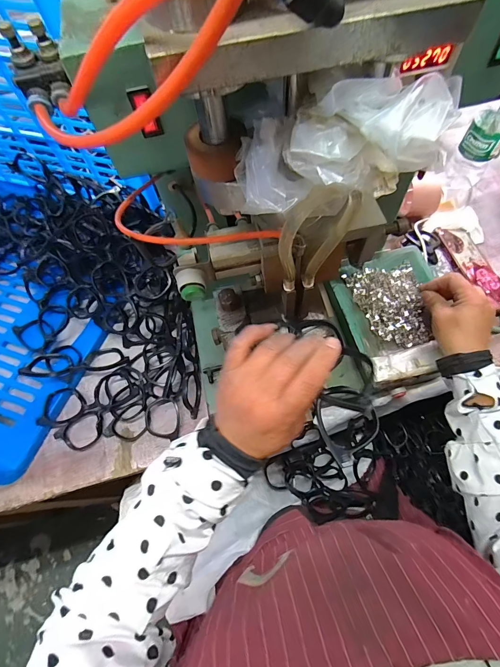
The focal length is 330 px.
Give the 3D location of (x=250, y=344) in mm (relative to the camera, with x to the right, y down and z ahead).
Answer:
(1, 9, 270)

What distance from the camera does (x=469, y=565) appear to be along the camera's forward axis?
0.241 meters

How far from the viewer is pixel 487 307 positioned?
374 millimetres

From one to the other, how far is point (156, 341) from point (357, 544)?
0.383 meters

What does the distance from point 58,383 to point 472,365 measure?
21.62 inches

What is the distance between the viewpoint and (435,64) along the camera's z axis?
8.47 inches

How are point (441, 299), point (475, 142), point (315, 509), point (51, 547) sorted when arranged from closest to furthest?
point (441, 299)
point (315, 509)
point (475, 142)
point (51, 547)

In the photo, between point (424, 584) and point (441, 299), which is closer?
point (424, 584)

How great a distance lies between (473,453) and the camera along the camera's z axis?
358 millimetres

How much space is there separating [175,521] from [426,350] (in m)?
0.355

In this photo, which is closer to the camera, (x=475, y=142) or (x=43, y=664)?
(x=43, y=664)

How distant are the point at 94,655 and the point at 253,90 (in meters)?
0.373

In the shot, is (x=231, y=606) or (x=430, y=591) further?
(x=231, y=606)

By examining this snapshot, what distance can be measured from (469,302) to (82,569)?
0.462m

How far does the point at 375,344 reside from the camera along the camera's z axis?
0.446 meters

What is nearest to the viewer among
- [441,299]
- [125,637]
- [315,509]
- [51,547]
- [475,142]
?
[125,637]

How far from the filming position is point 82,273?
0.546 m

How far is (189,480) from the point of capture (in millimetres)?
273

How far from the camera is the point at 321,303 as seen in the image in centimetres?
33.7

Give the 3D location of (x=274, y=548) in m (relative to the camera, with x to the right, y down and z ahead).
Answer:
(0.026, 0.215, 0.339)

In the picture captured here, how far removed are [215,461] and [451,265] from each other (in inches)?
18.98

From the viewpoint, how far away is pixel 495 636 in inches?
7.70

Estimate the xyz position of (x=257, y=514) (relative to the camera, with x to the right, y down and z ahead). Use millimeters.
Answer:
(13, 277, 519)
